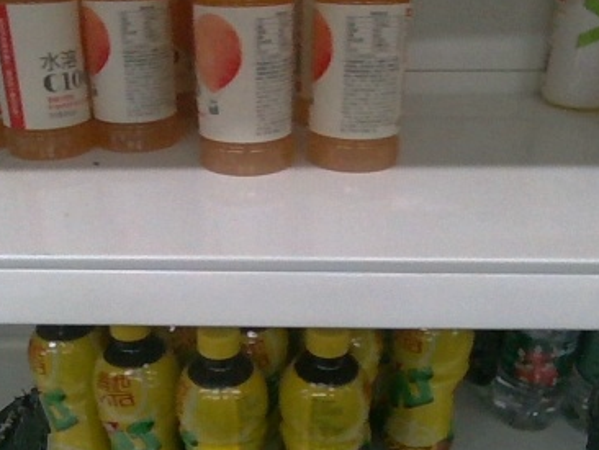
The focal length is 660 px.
(1) If I'm looking through this camera, how far away is pixel (x=463, y=82)? Answer in millimetres.
Solution: 638 mm
(2) Roughly how much farther back than pixel (x=481, y=229) is pixel (x=207, y=431)? Answer in millimetres.
Solution: 83 mm
(3) If I'm looking through this camera, how far away is pixel (x=61, y=141)? Answer in millimetres.
Solution: 461 mm
(4) Camera distance of pixel (x=110, y=10)? Answer in millimetres.
Solution: 440 mm
(5) Measure pixel (x=12, y=131) to pixel (x=61, y=141), straight line. Answer in millimetres.
Solution: 35 mm
(6) Find the depth of pixel (x=12, y=131). Answer in millimetres.
Solution: 457 mm
(7) how far away is pixel (x=203, y=139) from the camera in this shot
Answer in millimetres.
Solution: 439 mm
